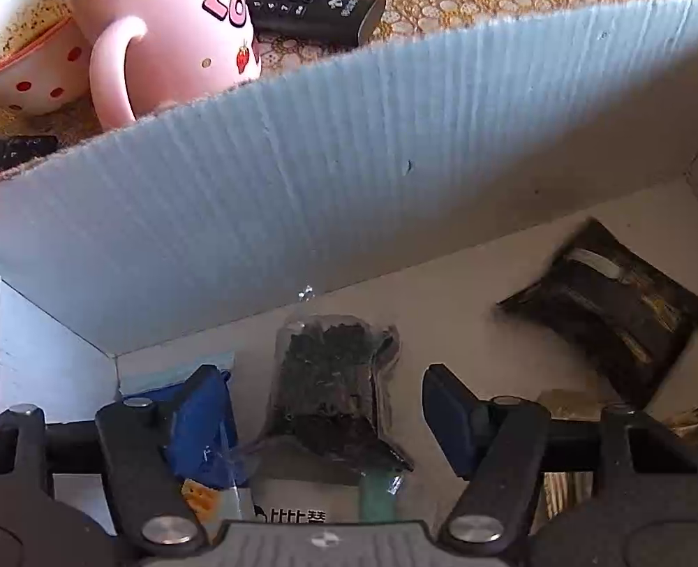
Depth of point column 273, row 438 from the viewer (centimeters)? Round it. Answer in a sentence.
Measured from the camera, point column 273, row 438 is 17cm away.
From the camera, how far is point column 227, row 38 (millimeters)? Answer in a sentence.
The camera is separated from point column 227, row 38 by 217mm.
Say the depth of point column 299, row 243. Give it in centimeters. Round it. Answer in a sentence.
Point column 299, row 243 has a depth from the camera of 17cm.
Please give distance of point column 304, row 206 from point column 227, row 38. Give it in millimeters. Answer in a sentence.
Point column 304, row 206 and point column 227, row 38 sit about 120mm from each other.
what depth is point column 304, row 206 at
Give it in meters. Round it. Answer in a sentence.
The range from the camera to point column 304, row 206 is 0.15m.
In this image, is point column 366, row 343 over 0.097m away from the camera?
yes
